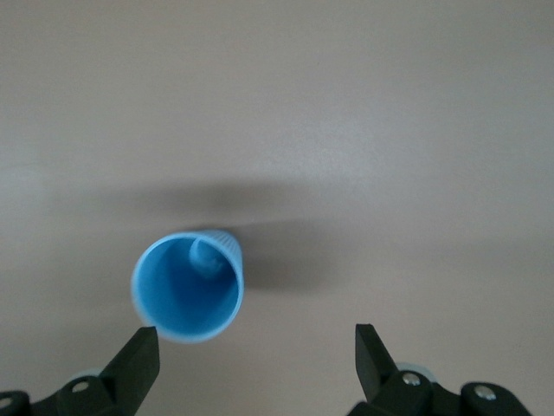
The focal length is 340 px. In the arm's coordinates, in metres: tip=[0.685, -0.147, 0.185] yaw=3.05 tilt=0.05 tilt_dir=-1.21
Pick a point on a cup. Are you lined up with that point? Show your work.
Cup: pixel (187, 282)
Where the gripper would land: (270, 253)
Offset right in the image ~ -0.078 m
Offset up in the image ~ -0.020 m
Image right, in the arm's axes = (cos(yaw), sin(yaw)) = (cos(3.05), sin(3.05)) = (-0.996, 0.091)
Image up, in the arm's axes = (-sin(yaw), cos(yaw)) = (-0.091, -0.996)
Move = offset right * image right + offset up * image up = -0.078 * (-0.996, 0.091) + (-0.020) * (-0.091, -0.996) = (0.080, 0.013) m
Target = tip + move = (0.685, -0.147) + (0.080, 0.013) = (0.765, -0.134) m
Distance to move = sqrt(0.080**2 + 0.013**2) = 0.081 m
Lined up (within 0.02 m)? 0.081 >= 0.02, so no
